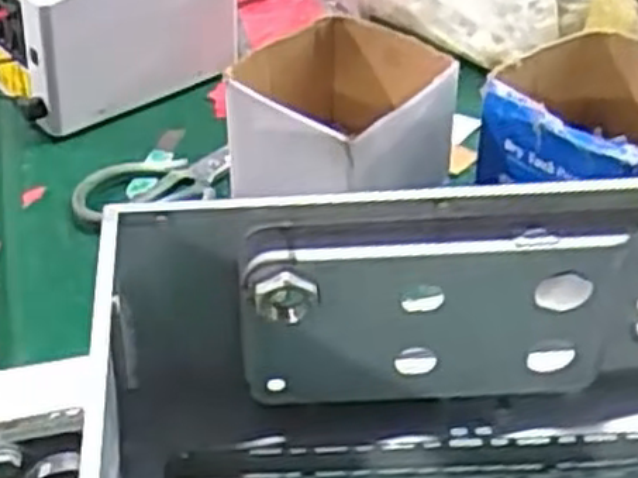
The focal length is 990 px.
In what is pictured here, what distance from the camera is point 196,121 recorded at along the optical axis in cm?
88.9

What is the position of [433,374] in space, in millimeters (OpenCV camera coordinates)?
(58, 70, 546)

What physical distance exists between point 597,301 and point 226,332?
191 millimetres

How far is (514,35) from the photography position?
930 mm

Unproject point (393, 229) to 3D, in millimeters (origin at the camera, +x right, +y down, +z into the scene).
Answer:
(36, -5, 502)

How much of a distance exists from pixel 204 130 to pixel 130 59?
0.308ft

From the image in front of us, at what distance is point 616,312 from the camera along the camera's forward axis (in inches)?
21.33

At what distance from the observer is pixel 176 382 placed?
1.872 feet

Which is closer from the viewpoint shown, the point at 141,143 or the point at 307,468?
the point at 307,468

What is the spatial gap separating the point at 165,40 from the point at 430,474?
455 millimetres

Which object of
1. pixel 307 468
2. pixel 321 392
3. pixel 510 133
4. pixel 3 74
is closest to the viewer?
pixel 321 392

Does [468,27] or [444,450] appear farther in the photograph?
[468,27]

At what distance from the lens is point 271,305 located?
0.496m

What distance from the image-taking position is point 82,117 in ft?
2.839

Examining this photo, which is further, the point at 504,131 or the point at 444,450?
the point at 504,131

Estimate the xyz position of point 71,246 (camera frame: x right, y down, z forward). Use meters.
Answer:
(-0.193, 0.007, 0.765)

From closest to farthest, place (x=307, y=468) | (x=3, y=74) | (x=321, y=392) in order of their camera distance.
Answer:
(x=321, y=392), (x=307, y=468), (x=3, y=74)

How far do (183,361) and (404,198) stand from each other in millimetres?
161

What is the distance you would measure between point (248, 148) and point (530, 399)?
256 millimetres

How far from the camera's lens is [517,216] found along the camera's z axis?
0.510 m

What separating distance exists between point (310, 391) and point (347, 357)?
34 millimetres

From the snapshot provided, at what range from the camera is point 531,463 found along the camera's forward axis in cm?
64.0

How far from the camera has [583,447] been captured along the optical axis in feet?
2.103
